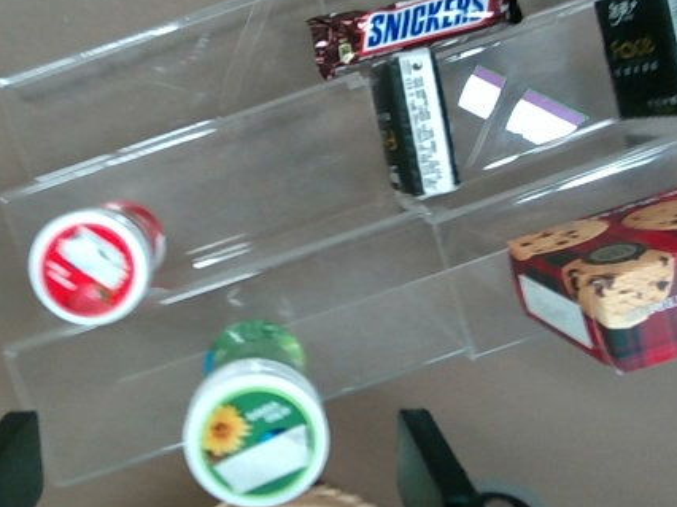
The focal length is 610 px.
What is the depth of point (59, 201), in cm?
45.7
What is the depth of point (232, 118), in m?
0.45
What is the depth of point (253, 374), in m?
0.23
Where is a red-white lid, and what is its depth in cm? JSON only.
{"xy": [91, 256], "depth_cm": 28.7}
